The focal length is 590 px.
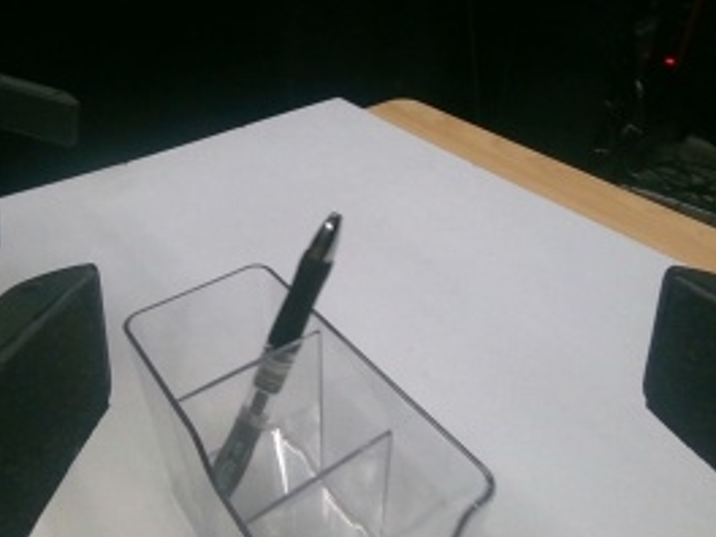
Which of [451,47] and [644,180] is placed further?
[644,180]

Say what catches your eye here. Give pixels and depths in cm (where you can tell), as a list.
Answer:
- pen (286, 332): 21.2 cm
- holder (307, 467)

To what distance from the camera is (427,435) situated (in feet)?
0.60

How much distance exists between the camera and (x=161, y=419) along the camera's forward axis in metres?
0.21

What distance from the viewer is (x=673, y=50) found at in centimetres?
187.6

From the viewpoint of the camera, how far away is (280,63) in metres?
1.12

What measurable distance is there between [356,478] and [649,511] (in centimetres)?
15.1

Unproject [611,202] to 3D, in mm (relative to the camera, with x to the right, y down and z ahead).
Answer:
(216, -58, 521)

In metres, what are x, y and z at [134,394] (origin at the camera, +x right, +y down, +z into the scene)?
(-0.120, 0.068, 0.309)

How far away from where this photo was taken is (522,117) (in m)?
1.62

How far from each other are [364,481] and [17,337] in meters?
0.16

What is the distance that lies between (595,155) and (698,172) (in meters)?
0.54

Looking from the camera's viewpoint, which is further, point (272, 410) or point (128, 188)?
point (128, 188)

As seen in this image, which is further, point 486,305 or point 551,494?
point 486,305

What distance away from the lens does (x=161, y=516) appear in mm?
256

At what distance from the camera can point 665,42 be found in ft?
6.12

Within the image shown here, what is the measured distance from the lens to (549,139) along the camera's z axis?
1.66m

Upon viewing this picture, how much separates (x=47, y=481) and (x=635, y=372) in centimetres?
33.0
